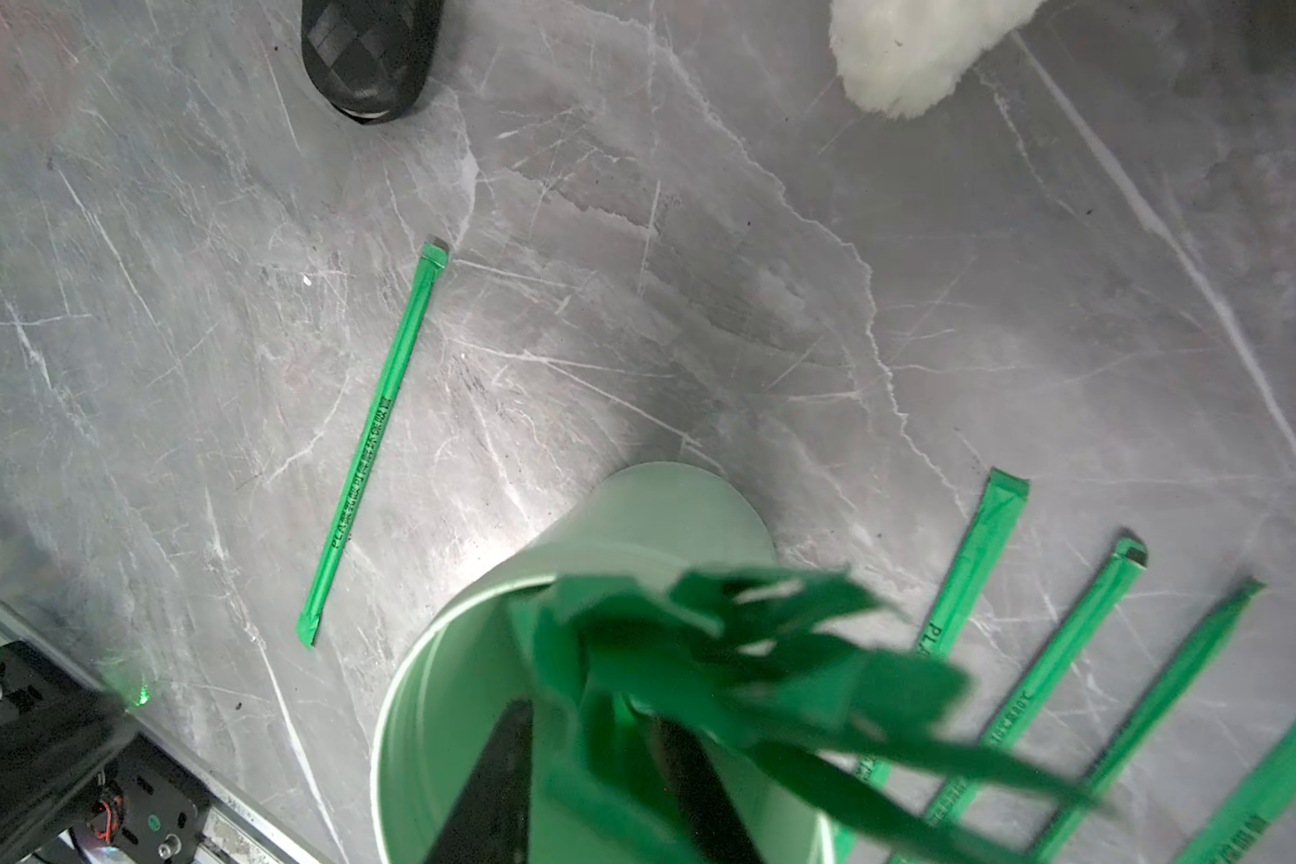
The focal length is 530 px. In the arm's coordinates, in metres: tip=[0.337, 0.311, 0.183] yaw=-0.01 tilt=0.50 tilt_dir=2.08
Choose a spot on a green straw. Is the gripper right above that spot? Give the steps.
Green straw: at (435, 258)
Spot straight below the gripper: (669, 531)
Gap right in the image ≈ -0.122 m
Gap up in the image ≈ 0.129 m
Image right, in the arm's axes = (cos(yaw), sin(yaw)) = (cos(-0.01), sin(-0.01)) = (1.000, -0.010)
Image up, in the arm's axes = (-sin(yaw), cos(yaw)) = (0.010, 1.000)
Move = gap right × image right + gap up × image up = -0.122 × (1.000, -0.010) + 0.129 × (0.010, 1.000) = (-0.121, 0.130) m
New position = tip + move = (0.337, 0.311) + (-0.121, 0.130) = (0.216, 0.441) m
Length of the move = √((-0.121)² + 0.130²) = 0.178 m
Lined up (within 0.02 m)? 0.178 ≥ 0.02, so no
